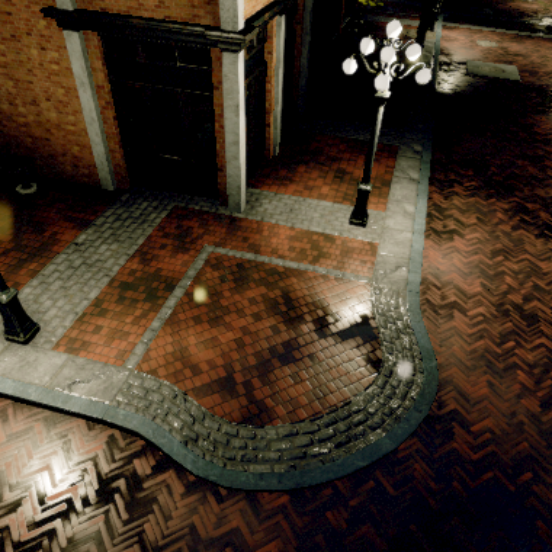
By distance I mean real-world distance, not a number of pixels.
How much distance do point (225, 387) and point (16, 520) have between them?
297cm

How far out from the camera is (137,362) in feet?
22.5

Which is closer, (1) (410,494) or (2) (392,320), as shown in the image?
(1) (410,494)

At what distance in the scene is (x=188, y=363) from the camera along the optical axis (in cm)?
690

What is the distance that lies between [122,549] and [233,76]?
7.53 m

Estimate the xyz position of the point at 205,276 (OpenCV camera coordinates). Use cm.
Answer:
(-128, 6, 854)

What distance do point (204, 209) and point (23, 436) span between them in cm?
583

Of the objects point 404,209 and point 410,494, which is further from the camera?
point 404,209

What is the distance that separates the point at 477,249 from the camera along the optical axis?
32.2 feet

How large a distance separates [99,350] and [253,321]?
2.42 metres

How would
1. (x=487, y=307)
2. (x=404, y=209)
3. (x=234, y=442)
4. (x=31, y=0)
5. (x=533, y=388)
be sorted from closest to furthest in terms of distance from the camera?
(x=234, y=442) < (x=533, y=388) < (x=487, y=307) < (x=31, y=0) < (x=404, y=209)

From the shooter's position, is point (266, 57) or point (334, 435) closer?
point (334, 435)

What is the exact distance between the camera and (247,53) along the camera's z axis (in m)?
9.74

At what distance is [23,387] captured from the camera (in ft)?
21.1

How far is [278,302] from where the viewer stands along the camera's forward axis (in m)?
8.04

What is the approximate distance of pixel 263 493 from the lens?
5.47 metres

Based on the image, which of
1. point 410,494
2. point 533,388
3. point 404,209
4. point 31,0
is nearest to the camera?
point 410,494

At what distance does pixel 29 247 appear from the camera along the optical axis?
903 centimetres

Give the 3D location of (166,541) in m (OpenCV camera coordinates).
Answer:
(-1.25, 3.01, 4.99)

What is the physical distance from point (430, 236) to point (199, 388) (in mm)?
6196

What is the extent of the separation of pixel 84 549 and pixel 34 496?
0.99m

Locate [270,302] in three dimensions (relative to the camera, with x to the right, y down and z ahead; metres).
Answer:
(-0.09, 0.50, 8.03)

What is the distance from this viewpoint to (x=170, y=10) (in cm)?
843
